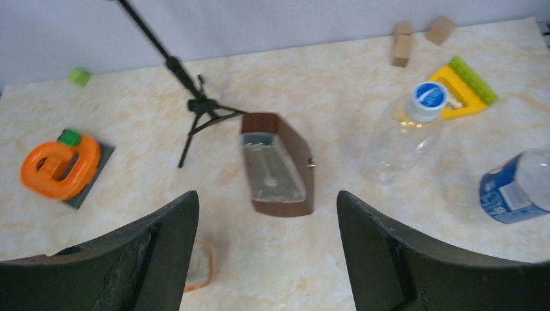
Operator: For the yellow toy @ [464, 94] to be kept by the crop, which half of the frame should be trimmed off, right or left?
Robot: left
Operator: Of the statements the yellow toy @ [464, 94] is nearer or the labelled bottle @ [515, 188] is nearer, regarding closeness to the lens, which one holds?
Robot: the labelled bottle is nearer
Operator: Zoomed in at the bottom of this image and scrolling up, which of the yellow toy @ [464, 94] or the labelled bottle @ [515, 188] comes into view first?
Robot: the labelled bottle
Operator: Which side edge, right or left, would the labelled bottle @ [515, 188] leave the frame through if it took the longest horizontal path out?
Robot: left
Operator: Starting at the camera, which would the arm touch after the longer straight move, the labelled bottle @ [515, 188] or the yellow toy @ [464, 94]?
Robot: the yellow toy
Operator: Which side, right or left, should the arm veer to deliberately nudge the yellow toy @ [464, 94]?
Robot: right
